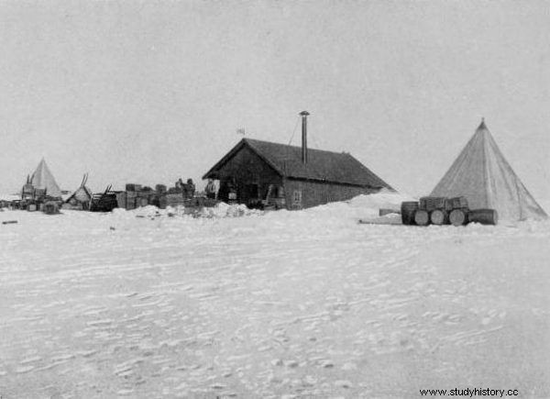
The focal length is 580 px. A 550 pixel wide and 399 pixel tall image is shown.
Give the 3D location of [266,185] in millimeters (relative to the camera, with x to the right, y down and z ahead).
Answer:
(-467, -738, 30953)

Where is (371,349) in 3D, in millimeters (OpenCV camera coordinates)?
(893, 1379, 5324)

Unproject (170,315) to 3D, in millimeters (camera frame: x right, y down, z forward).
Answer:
(-1175, 1304, 6512)

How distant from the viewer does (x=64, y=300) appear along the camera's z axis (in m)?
7.25

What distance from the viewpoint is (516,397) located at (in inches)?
173

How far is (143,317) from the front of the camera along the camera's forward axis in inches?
253

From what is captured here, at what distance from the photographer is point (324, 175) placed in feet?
107

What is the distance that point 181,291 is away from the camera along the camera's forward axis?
7.58 m

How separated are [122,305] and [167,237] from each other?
6689 mm

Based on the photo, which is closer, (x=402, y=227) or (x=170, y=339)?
(x=170, y=339)

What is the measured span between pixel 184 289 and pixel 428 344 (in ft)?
11.5

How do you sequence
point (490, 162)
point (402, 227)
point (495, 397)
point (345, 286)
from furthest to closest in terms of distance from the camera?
point (490, 162) → point (402, 227) → point (345, 286) → point (495, 397)

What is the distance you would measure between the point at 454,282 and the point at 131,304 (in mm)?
4160

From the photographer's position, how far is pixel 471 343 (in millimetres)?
5273

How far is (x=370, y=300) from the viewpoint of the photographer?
22.6 ft

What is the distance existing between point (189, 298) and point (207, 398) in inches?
112

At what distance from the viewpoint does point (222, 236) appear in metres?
13.6

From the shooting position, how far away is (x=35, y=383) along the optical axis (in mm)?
4777

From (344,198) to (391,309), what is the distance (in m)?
27.4

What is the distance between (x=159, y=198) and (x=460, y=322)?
78.4 ft

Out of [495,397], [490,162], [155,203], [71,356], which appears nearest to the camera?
[495,397]

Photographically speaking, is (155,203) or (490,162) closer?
(490,162)
